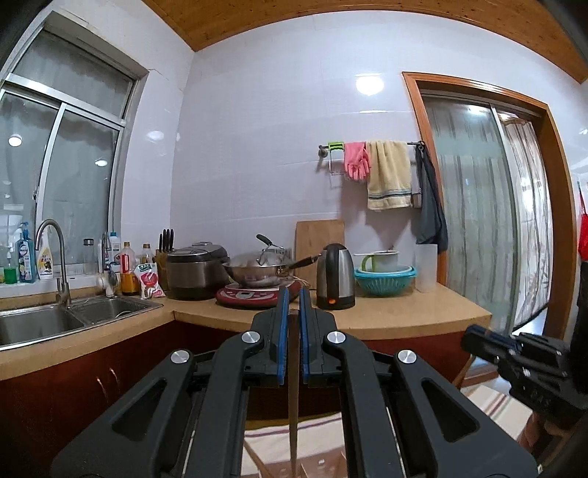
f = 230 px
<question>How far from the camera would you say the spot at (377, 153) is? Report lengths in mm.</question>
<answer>1018 mm.</answer>
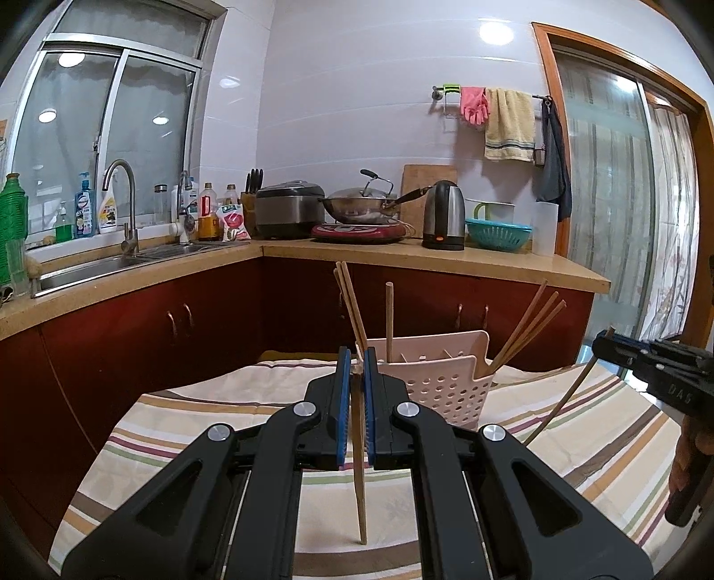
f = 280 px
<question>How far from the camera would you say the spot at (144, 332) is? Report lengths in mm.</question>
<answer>523 mm.</answer>
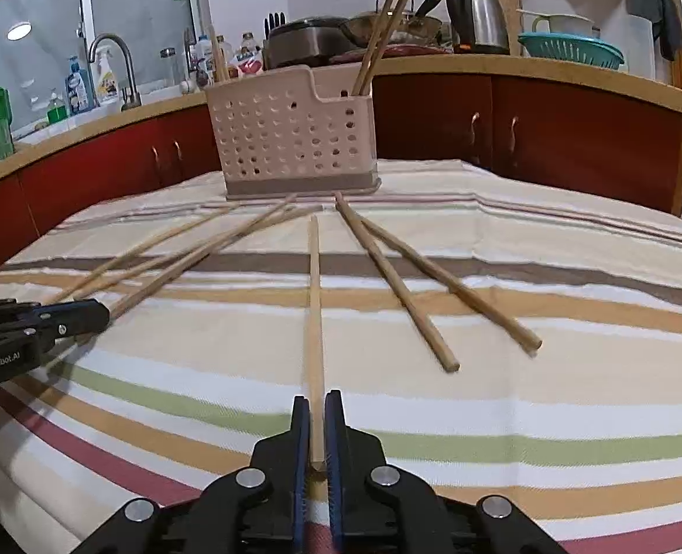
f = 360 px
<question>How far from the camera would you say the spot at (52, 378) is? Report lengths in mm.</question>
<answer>158 mm.</answer>
